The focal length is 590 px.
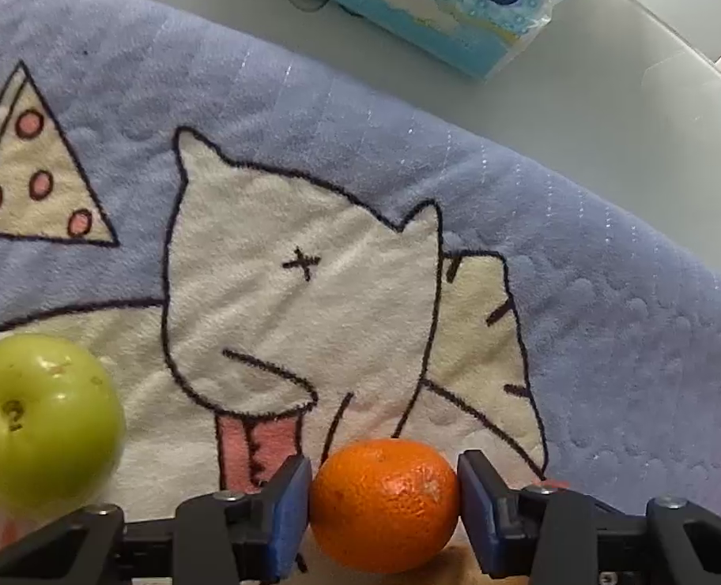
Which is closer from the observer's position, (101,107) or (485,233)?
(101,107)

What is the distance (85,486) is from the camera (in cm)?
12.1

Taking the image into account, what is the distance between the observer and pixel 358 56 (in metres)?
0.239

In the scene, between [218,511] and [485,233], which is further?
[485,233]

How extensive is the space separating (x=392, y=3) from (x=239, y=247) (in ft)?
0.433

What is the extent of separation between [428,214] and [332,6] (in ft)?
0.380

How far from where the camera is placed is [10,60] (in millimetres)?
153

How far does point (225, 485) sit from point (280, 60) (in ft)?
0.449

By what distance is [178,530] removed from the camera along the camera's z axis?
0.283 ft

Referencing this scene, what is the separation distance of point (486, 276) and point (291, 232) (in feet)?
0.228

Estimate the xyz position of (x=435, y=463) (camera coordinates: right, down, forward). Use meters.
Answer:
(0.018, 0.042, 0.139)

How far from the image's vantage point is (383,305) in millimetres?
187

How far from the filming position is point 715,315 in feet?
0.803

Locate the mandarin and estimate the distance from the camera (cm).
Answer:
[386,504], 12.9 cm

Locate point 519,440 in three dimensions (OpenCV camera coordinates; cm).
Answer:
(5.6, 5.2, 19.9)

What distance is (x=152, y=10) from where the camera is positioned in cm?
17.3

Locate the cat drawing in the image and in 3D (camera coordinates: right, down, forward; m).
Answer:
(301, 279), at (-0.018, -0.004, 0.180)

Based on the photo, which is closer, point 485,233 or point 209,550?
point 209,550

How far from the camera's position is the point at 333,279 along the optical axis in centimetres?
18.3
